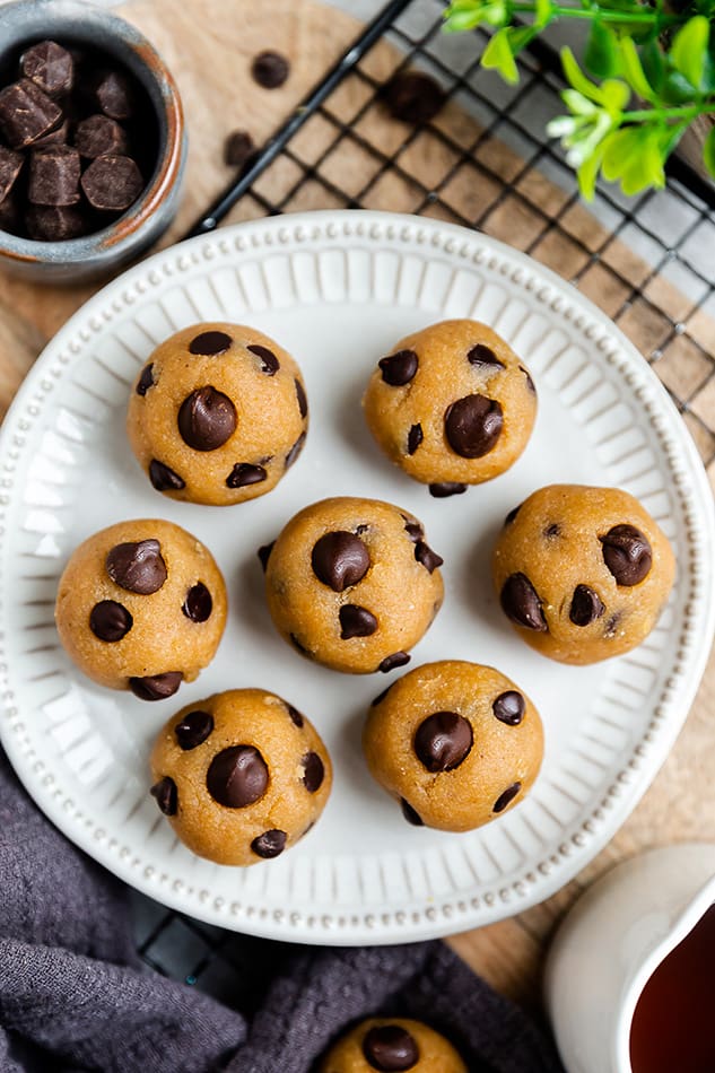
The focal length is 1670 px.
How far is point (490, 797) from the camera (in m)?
0.347
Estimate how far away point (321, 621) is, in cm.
34.5
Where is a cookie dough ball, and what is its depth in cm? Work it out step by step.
Position in the image: (217, 415)
Endpoints: (165, 494), (267, 336)
Span in pixels = √((267 − 165)² + (494 − 336)²) = 188 px
Real span ≈ 3.9 cm
Distance from the camera = focal length × real span ÷ span in pixels = 1670 × 3.9 ÷ 188 = 34.6 cm
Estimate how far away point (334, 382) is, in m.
0.374
